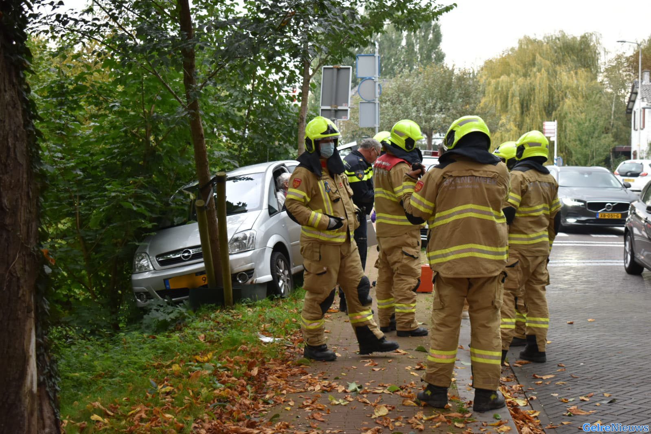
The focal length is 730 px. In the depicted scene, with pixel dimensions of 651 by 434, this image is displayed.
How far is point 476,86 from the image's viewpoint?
151 ft

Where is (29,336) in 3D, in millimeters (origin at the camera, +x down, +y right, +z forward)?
(531, -1314, 3246)

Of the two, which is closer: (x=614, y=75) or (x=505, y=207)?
(x=505, y=207)

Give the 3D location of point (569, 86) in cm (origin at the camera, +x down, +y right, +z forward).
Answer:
(-805, 1504, 4503)

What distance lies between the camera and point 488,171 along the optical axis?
186 inches

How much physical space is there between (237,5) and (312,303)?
4824 mm

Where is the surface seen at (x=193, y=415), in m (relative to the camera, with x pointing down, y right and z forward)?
(1.25, -0.84, 4.62)

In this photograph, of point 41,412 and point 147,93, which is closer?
point 41,412

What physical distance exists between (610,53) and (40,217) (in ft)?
172

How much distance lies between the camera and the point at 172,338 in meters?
6.53

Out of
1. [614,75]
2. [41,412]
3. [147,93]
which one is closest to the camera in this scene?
[41,412]

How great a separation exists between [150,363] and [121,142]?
397 cm

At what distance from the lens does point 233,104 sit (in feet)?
39.6

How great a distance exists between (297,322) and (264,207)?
2202 millimetres

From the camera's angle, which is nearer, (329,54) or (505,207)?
(505,207)

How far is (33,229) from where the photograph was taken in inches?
130

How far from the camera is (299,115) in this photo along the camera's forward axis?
42.1 feet

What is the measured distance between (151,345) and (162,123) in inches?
132

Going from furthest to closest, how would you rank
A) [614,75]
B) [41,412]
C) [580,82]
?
[614,75]
[580,82]
[41,412]

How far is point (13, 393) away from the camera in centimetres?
320

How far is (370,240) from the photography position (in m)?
10.5

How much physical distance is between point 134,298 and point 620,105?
59.7m

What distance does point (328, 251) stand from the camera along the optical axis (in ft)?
19.5
